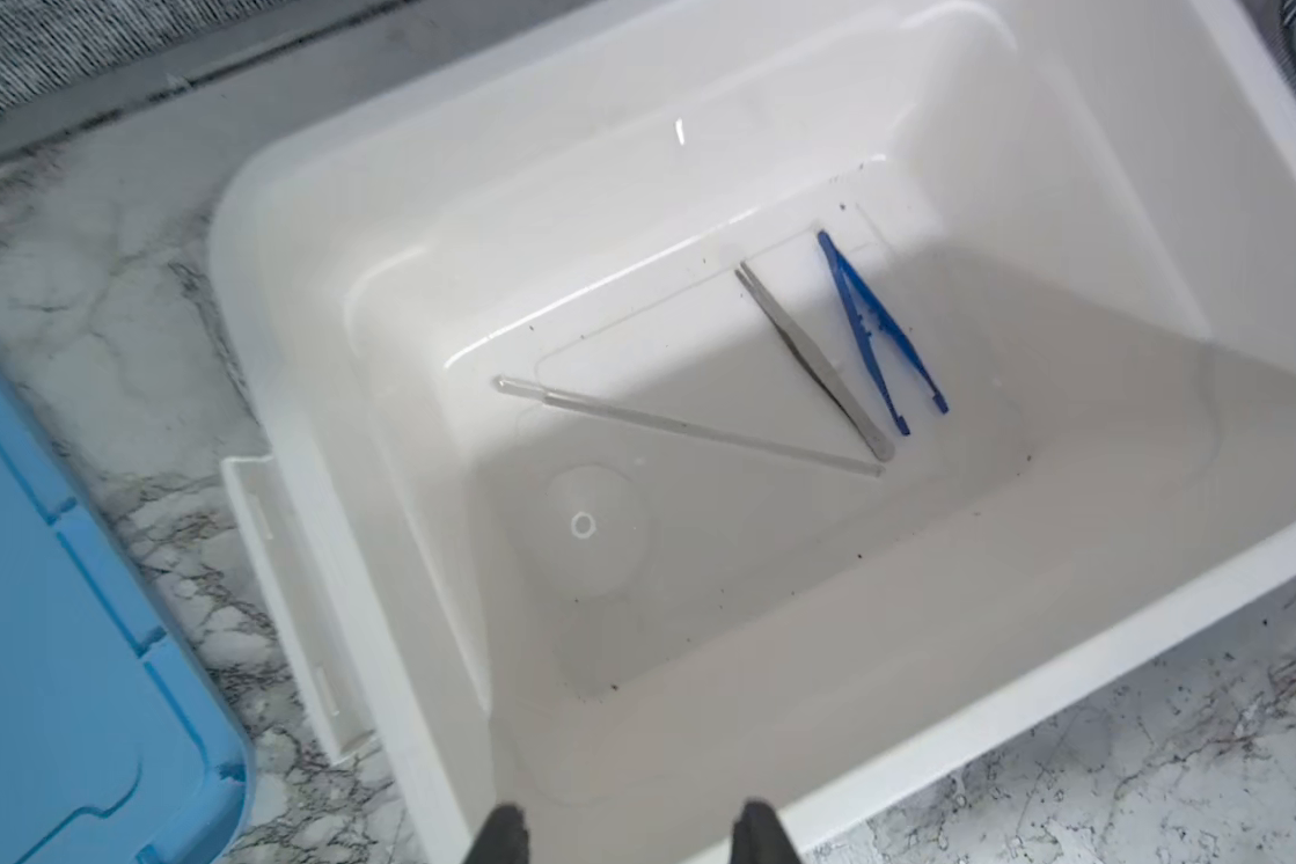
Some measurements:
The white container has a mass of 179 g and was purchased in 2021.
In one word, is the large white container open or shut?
Open

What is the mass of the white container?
179 g

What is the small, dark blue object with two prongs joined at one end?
A pair of plastic tweezers

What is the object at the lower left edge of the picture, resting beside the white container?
It appears to be a light blue plastic lid.

Looking at the white bin seen at (1164,116), how wide is it? (Unit: centimetres) Digits only.
24

what length is the white bin seen at (1164,116)
(Unit: centimetres) Digits only.
35

